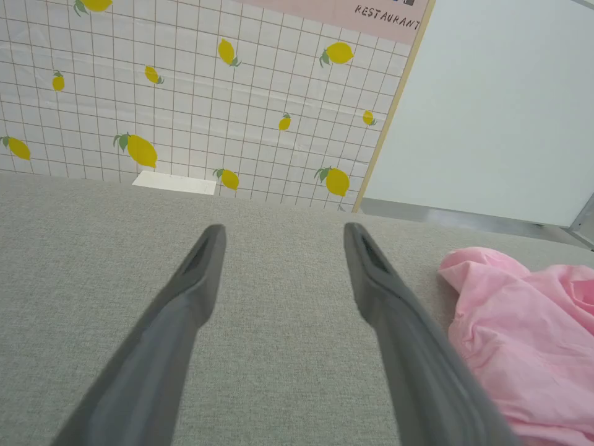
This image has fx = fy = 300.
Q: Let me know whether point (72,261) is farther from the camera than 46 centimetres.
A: nope
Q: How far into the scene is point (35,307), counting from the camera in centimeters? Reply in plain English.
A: Point (35,307) has a depth from the camera of 20.8 centimetres.
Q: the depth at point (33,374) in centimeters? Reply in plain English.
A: From the viewpoint of this photo, point (33,374) is 17.2 centimetres away.
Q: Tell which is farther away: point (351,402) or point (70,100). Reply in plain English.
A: Between point (351,402) and point (70,100), the one lying at greater depth is point (70,100).
